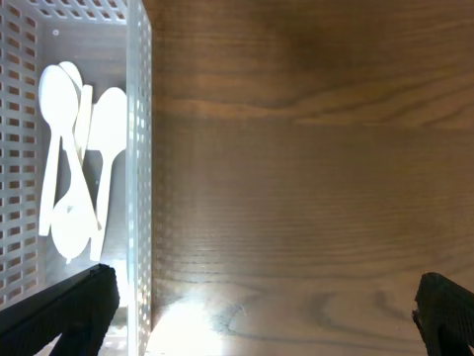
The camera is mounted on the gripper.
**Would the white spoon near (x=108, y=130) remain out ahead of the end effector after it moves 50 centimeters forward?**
no

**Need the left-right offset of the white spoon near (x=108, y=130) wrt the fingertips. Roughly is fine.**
15 centimeters left

